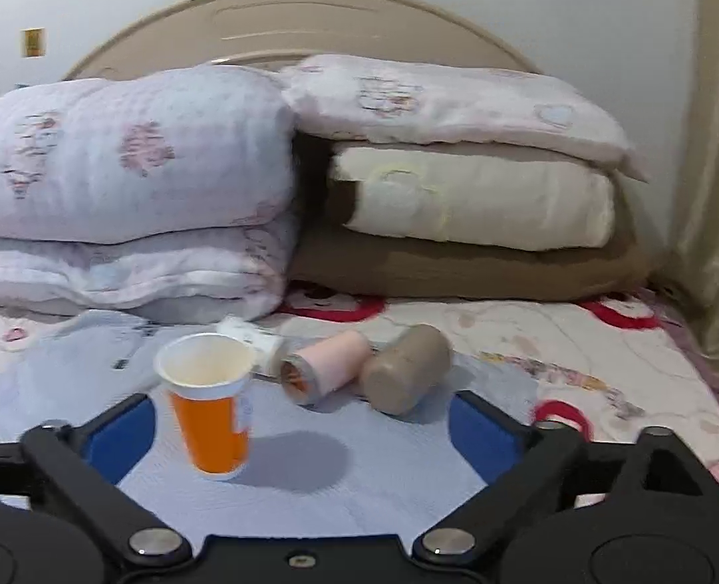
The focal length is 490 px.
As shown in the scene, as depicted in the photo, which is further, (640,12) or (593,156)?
(640,12)

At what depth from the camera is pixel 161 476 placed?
0.452m

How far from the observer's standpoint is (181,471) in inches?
18.22

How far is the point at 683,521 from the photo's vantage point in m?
0.057

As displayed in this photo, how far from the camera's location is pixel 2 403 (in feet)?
1.638

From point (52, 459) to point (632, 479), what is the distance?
0.101m

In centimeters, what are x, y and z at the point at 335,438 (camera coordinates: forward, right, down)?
(52.7, -2.4, 16.0)

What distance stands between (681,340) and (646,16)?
0.862m

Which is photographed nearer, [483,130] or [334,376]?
[334,376]

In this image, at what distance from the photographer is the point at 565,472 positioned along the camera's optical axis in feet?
0.268

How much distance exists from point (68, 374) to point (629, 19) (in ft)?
4.712

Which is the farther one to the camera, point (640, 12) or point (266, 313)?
point (640, 12)

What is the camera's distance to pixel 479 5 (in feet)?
3.330

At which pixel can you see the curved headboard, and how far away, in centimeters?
[302, 17], 99.3 centimeters

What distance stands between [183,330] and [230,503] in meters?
0.321

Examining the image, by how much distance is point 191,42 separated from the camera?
1.012 metres

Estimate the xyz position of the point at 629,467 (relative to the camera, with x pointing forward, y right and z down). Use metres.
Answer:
(0.077, 0.050, 0.032)

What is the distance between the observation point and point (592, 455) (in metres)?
0.088
